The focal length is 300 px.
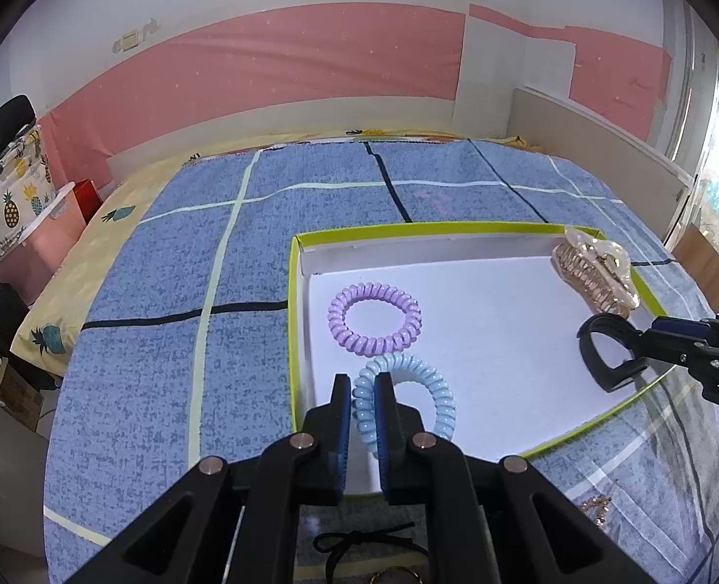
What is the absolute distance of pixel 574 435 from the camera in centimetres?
11.4

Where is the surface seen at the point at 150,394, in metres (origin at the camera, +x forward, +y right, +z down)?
(0.136, -0.125, 0.059)

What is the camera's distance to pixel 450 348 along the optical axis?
161 millimetres

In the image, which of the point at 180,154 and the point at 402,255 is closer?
the point at 402,255

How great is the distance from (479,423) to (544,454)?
0.042 m

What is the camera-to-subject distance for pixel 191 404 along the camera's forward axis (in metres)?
0.135

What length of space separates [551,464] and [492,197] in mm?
277

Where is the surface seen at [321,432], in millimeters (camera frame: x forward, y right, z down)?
(78, -11, 40)

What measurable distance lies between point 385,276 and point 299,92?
1209 mm

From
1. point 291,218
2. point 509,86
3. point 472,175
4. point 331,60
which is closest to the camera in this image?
point 291,218

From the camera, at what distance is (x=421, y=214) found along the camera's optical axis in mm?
265

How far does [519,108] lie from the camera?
1058 mm

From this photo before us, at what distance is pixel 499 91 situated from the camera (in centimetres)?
105.9

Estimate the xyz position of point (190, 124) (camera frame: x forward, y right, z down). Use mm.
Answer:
(1020, -756, -763)

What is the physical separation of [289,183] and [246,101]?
1.077 metres

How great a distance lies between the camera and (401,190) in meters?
0.294

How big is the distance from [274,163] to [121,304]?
25.3cm

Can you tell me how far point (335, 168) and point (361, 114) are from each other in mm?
1039

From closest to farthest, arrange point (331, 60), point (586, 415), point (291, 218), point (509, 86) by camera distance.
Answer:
point (586, 415) < point (291, 218) < point (331, 60) < point (509, 86)

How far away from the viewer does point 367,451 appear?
0.401 feet

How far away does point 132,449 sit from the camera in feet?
0.362

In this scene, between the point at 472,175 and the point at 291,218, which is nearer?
the point at 291,218
